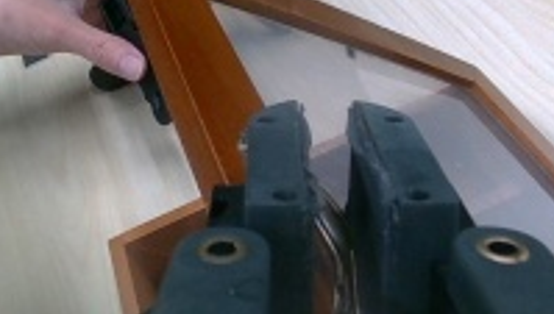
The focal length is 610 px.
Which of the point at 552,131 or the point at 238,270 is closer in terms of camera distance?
the point at 238,270

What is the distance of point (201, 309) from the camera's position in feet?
0.207

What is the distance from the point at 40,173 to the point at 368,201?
0.363 metres

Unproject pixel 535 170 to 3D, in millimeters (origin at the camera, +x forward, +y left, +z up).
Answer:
(315, -134, -7)

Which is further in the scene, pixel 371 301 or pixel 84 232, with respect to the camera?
pixel 84 232

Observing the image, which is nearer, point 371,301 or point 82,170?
point 371,301

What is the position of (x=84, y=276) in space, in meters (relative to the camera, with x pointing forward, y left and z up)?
(0.351, 0.110, -0.068)

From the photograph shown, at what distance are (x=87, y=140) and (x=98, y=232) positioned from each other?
0.079 metres

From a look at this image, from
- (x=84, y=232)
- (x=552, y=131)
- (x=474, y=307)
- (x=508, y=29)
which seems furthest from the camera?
(x=508, y=29)

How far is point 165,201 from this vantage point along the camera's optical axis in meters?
0.373

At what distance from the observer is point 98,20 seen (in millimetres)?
369

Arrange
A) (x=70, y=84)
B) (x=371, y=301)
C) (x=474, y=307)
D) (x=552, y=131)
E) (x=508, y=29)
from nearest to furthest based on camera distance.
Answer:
1. (x=474, y=307)
2. (x=371, y=301)
3. (x=552, y=131)
4. (x=508, y=29)
5. (x=70, y=84)

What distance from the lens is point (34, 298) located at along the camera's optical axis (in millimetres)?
350

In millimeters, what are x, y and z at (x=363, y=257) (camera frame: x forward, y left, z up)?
(94, -13, -15)

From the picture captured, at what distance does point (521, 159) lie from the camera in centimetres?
32.0

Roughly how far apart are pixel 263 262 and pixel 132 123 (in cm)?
36.6

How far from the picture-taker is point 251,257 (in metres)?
0.071

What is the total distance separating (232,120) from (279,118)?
61 mm

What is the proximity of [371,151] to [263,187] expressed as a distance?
0.019 m

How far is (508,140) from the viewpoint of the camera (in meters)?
0.328

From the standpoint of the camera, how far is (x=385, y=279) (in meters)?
0.083

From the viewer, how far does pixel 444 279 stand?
0.261 ft

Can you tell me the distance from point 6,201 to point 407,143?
0.367m
